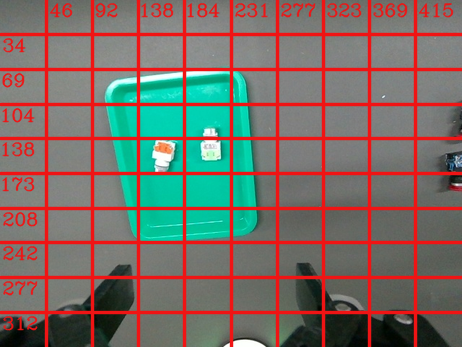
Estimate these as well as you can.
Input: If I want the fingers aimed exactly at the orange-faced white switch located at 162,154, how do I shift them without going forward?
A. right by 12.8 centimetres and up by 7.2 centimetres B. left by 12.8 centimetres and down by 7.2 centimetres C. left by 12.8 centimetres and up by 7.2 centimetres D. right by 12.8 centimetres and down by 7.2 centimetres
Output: C
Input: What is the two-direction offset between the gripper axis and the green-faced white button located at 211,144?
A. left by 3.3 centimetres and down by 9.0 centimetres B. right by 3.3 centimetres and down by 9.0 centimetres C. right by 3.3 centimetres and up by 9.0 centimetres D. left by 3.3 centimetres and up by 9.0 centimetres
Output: D
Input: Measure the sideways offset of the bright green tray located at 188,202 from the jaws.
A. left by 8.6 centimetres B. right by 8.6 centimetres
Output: A
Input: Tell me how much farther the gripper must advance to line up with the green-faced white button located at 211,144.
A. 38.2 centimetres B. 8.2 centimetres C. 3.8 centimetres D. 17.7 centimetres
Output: A
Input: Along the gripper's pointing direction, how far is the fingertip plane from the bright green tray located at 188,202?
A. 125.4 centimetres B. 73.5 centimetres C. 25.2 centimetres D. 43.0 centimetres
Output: D
